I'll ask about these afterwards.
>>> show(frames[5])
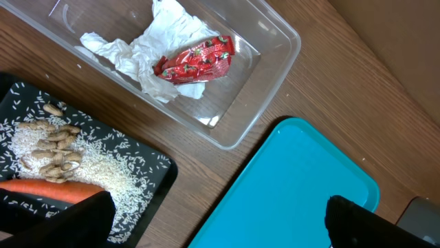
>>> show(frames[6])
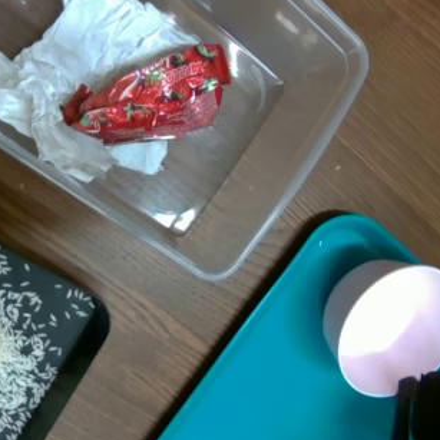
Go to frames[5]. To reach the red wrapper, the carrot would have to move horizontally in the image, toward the right.
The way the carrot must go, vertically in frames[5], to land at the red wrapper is up.
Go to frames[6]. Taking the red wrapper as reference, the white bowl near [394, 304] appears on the right side in the photo.
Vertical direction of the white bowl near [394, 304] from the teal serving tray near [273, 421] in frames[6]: up
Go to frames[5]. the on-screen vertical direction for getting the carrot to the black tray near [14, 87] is up
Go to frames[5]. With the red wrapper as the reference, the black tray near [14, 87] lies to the left in the picture.
